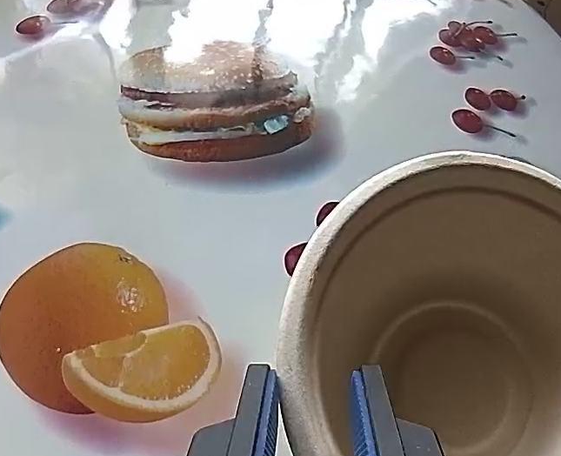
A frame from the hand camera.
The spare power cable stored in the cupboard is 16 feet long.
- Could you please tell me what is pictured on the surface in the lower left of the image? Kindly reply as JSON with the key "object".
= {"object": "a whole orange with a cut orange wedge in front of it"}
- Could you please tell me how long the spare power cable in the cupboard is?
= The spare power cable is 16 feet long.
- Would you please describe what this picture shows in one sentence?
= The picture shows gripper jaws at the edge of an empty, tan, round container resting on a shiny pale surface decorated with pictures of a burger, an orange and red cherry-like fruits.
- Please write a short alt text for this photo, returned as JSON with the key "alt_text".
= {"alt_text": "A robot gripper at the rim of an empty tan bowl-like container on a glossy surface printed with food images"}
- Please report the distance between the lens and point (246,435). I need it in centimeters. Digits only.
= 9.3
